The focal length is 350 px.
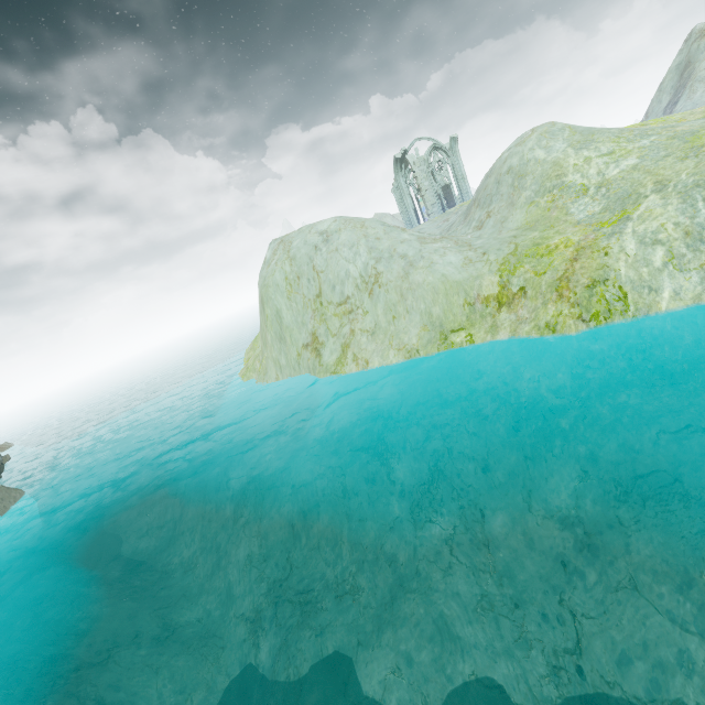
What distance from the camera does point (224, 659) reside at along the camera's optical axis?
14.6m

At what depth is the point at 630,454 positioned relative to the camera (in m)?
10.3

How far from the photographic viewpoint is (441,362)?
15.9m

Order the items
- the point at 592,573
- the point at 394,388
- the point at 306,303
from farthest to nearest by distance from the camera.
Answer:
1. the point at 306,303
2. the point at 394,388
3. the point at 592,573

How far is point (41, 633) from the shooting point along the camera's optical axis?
1398 centimetres

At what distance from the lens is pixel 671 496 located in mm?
9273

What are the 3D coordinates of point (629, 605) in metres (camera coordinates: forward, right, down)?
(9.09, 7.15, 6.52)

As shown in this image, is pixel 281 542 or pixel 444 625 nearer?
pixel 444 625

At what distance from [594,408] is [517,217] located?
11.2m

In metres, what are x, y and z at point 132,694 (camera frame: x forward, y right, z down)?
(13.36, -8.33, 12.96)

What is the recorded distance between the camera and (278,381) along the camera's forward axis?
23.5 metres

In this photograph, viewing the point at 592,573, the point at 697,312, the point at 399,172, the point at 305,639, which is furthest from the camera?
the point at 399,172

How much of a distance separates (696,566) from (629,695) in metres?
3.66

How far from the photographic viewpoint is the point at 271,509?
1723 centimetres

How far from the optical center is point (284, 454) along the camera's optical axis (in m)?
18.4

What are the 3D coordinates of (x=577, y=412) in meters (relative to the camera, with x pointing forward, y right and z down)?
(11.69, 7.47, 1.99)

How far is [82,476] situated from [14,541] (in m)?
10.6

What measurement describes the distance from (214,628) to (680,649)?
1669cm

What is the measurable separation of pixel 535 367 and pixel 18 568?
27.1 metres

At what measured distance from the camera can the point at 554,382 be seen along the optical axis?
12555 mm

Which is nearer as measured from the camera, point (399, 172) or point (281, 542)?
point (281, 542)

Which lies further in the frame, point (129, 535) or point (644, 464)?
point (129, 535)

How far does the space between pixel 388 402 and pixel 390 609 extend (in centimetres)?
758
